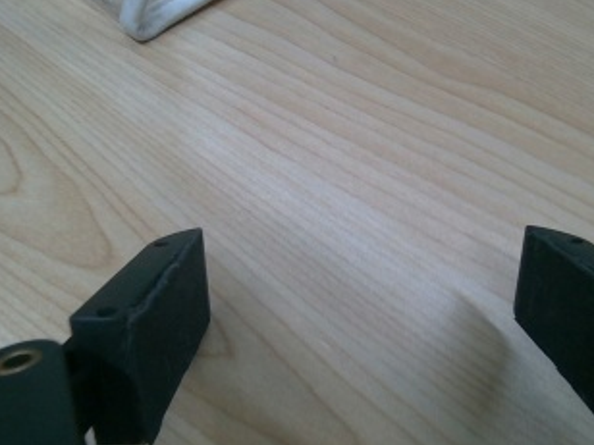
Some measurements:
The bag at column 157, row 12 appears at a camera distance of 6.1 inches.
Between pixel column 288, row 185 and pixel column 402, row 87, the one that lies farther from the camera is pixel column 402, row 87.
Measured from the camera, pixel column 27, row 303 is 4.2 inches away.
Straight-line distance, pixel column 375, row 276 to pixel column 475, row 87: 3.4 inches.
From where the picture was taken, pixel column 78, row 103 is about 5.5 inches away.
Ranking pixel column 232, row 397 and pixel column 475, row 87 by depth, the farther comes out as pixel column 475, row 87.
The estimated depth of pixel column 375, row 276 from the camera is 4.4 inches.
